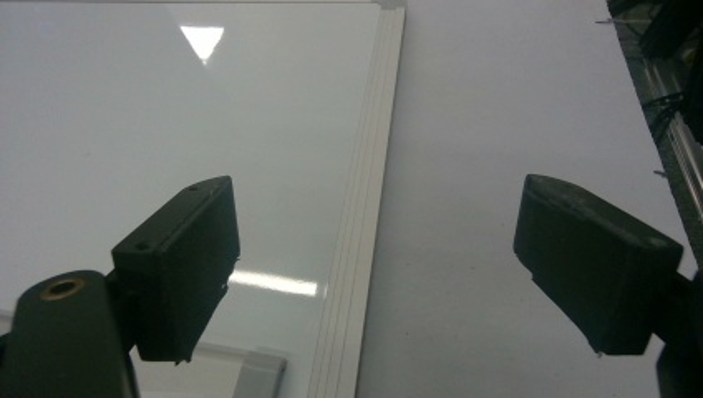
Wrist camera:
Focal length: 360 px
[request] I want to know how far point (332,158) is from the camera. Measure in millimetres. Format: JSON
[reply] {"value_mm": 188}
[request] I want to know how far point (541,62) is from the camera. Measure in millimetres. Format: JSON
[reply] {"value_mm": 214}
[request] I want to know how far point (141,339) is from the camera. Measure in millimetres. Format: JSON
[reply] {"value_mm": 68}
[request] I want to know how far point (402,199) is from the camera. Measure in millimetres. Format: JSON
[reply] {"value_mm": 173}
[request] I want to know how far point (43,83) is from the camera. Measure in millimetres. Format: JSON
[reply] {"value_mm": 240}
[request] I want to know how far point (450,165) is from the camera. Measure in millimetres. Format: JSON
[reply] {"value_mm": 181}
